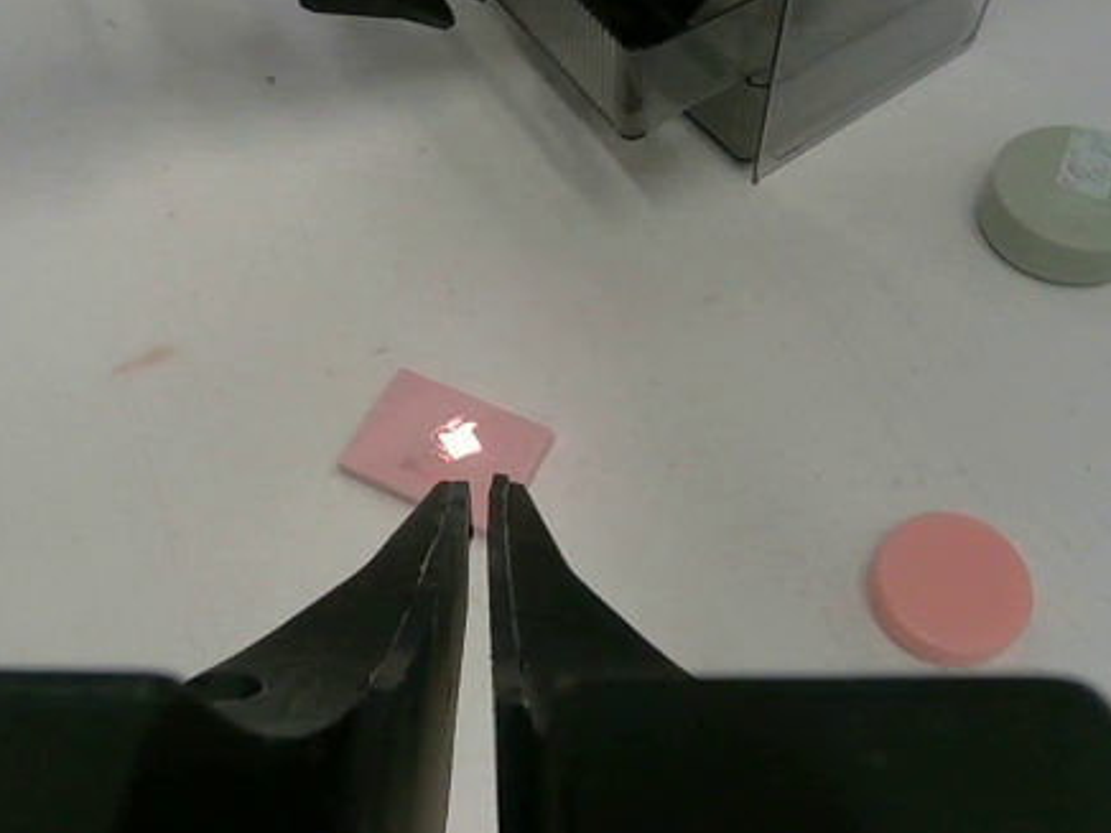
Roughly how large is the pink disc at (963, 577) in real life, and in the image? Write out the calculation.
True size ~ 5.7 cm
Edges: (896, 644), (1003, 538)
Apparent size = sqrt((1003 - 896)**2 + (644 - 538)**2) = 151 px
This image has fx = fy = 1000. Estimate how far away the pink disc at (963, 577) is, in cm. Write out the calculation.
Depth = focal length * true size / apparent size = 1000 * 5.7 / 151 = 37.7 cm
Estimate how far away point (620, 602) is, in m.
0.381
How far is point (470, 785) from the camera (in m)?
0.348
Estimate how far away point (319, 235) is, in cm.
48.7
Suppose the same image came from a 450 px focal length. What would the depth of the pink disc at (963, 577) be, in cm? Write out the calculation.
Depth = focal length * true size / apparent size = 450 * 5.7 / 151 = 17.0 cm
